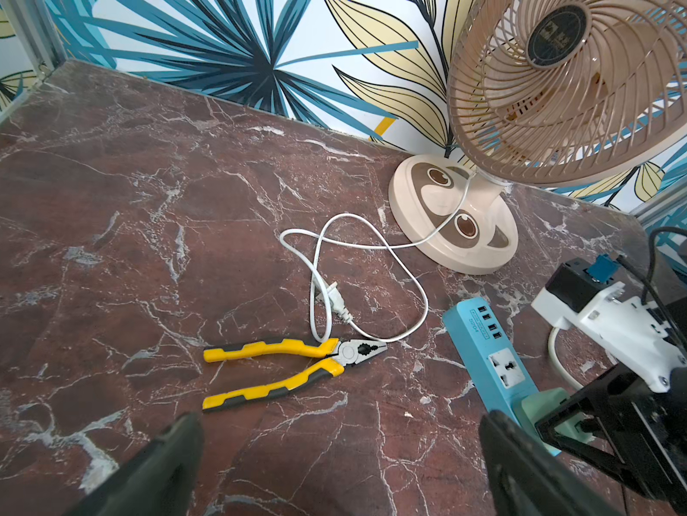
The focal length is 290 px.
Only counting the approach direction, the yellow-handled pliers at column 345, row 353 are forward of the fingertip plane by 15 centimetres.
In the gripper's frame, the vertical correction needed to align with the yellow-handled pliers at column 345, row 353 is 12 centimetres down.
